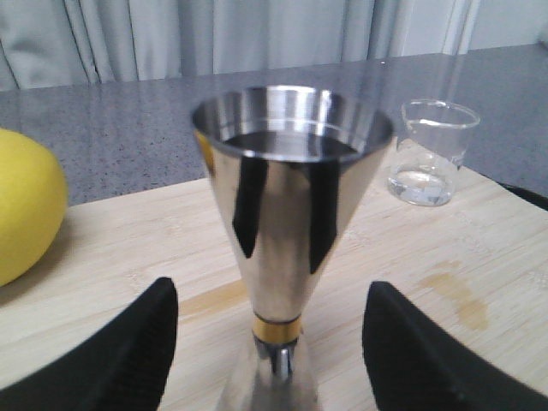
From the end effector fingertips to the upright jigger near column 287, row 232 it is 4cm.
